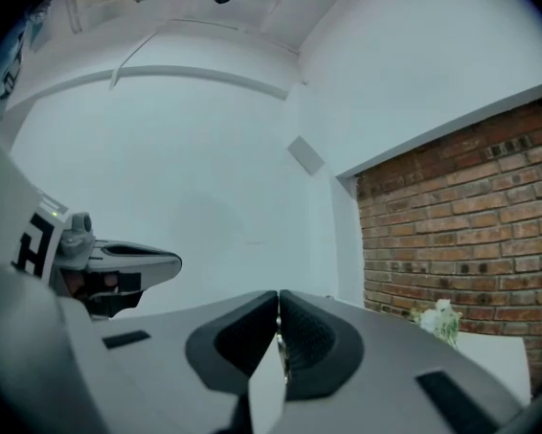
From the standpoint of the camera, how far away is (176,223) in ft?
1.82

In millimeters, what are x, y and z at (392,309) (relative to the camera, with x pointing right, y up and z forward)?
(605, -466, 513)

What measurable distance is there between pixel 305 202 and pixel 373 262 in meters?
0.51

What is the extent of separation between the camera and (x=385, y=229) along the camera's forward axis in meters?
0.62

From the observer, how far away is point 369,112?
52.9 centimetres

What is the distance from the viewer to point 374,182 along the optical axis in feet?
2.22

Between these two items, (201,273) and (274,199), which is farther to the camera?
(274,199)

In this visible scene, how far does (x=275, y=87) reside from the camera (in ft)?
2.80

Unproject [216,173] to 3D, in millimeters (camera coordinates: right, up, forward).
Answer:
(-261, 208, 662)

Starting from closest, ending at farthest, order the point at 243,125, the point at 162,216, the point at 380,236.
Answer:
1. the point at 162,216
2. the point at 380,236
3. the point at 243,125

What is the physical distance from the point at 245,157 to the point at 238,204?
0.868 feet

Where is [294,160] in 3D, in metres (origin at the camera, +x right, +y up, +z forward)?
(0.145, 0.354, 0.863)

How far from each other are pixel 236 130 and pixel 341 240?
2.747 feet

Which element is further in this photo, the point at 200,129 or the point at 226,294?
the point at 200,129

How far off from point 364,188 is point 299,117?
0.56 metres

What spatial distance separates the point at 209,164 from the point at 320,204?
0.63 metres

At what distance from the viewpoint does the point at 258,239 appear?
2.249ft

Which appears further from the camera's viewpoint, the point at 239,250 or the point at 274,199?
the point at 274,199

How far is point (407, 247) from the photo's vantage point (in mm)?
502

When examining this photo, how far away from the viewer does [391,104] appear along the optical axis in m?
0.42

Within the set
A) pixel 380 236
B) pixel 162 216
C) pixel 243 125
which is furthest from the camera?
pixel 243 125

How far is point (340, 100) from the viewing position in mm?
677

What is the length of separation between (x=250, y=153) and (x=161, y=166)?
451mm
